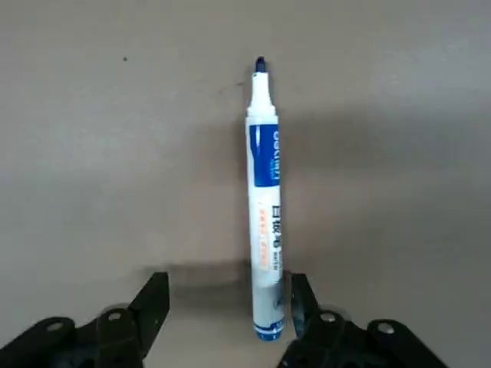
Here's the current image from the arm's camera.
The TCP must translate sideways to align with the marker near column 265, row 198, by 0.7 in to the right.
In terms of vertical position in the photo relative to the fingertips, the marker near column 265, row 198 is further up.
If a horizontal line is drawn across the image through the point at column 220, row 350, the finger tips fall above it.
